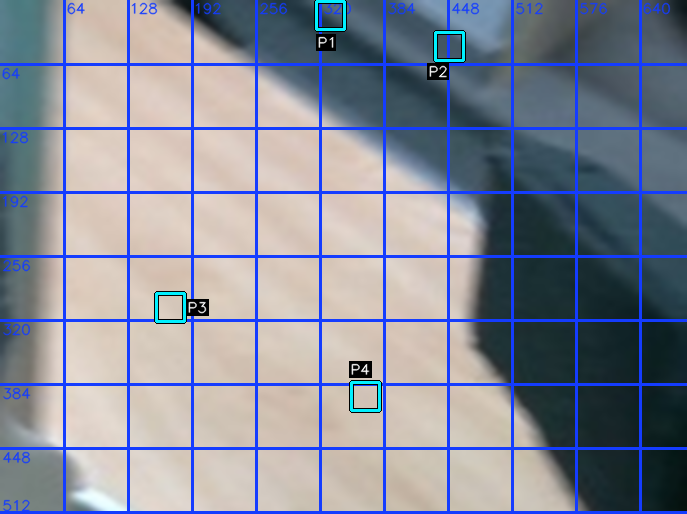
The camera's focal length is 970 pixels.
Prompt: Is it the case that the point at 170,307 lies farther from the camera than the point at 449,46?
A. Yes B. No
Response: B

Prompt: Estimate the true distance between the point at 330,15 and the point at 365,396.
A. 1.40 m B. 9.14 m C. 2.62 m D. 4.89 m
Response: A

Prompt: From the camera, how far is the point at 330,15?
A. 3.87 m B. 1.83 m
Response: B

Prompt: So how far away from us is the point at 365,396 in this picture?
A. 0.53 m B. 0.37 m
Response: A

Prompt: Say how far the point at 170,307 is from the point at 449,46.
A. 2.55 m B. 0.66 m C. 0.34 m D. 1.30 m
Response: D

